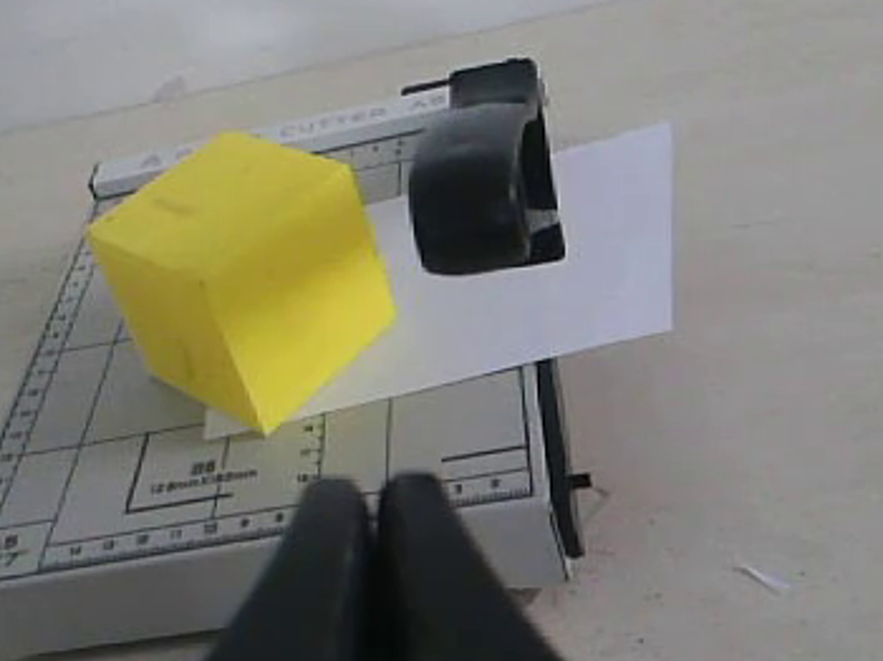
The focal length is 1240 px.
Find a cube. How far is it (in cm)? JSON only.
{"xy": [243, 271], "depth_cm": 35.0}
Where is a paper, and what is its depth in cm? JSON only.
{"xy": [462, 329], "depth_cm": 38.8}
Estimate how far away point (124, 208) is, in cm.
38.5
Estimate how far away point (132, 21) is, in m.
0.650
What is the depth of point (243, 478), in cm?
36.3
